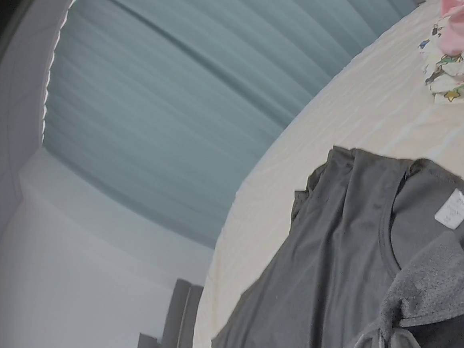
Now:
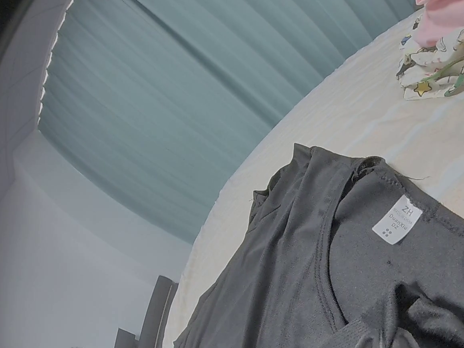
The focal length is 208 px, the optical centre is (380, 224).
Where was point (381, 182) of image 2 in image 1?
[435, 179]
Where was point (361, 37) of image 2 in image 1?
[363, 33]
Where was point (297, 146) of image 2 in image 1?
[336, 148]
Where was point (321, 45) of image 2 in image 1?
[327, 44]
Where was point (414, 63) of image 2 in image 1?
[443, 73]
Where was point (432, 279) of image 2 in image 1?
out of view
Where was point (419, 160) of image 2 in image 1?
[462, 161]
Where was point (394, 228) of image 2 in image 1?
[452, 216]
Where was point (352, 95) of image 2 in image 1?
[375, 96]
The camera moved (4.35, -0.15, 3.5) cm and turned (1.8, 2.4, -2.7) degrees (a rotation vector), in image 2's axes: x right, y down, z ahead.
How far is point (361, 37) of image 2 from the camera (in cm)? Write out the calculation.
In image 1: (363, 33)
Lens distortion: too large to triangulate
Estimated depth ≈ 103.9 cm
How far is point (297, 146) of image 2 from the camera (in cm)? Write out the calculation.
In image 1: (336, 148)
Lens distortion: too large to triangulate
Estimated depth ≈ 27.3 cm
